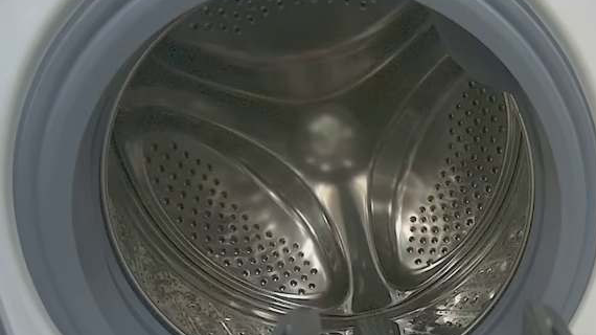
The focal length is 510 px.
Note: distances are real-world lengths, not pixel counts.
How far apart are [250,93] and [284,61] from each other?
0.205 ft

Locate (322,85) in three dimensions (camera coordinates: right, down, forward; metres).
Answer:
(0.032, -0.093, 0.636)

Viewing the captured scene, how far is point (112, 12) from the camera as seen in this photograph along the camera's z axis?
289mm

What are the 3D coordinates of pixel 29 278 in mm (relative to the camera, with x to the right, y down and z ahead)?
(-152, 66, 326)

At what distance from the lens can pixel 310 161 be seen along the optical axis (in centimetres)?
68.2

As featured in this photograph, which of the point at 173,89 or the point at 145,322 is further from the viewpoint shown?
the point at 173,89

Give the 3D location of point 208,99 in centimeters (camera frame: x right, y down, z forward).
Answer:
(-10.1, -7.5, 67.5)

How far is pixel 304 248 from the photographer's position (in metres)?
0.710

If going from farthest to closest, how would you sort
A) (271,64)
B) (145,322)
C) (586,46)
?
(271,64)
(145,322)
(586,46)

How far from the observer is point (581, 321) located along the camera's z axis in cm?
31.4

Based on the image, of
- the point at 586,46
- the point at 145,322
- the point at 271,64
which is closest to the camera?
the point at 586,46

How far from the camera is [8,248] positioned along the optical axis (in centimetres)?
32.1

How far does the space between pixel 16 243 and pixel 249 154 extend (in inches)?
15.11

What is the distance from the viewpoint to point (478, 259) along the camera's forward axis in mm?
641

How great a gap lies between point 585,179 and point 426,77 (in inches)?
13.73

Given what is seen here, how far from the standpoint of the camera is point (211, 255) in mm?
727

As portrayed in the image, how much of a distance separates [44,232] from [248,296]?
1.415 feet

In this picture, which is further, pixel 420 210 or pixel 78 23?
pixel 420 210

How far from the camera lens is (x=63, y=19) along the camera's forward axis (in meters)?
0.292

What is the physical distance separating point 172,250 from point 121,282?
1.063ft

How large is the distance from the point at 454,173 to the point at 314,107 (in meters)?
0.192

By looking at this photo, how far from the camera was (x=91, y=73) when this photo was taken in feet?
0.962

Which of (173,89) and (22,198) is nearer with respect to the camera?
(22,198)
